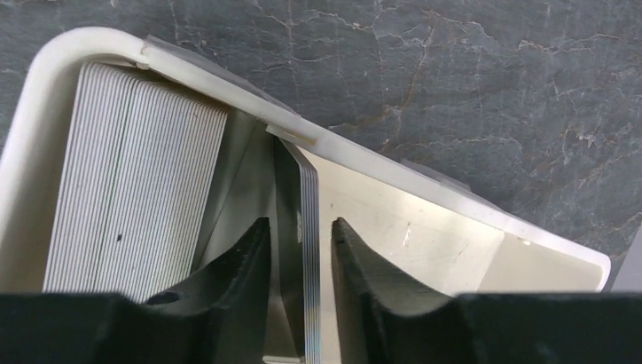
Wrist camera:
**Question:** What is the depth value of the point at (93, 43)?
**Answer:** 8.2 cm

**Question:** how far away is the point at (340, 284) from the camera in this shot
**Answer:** 10.3 cm

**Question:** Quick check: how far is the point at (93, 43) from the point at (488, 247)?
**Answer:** 24.5 cm

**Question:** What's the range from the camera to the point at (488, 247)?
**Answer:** 25.4 cm

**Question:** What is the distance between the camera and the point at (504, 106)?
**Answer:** 23.0 cm

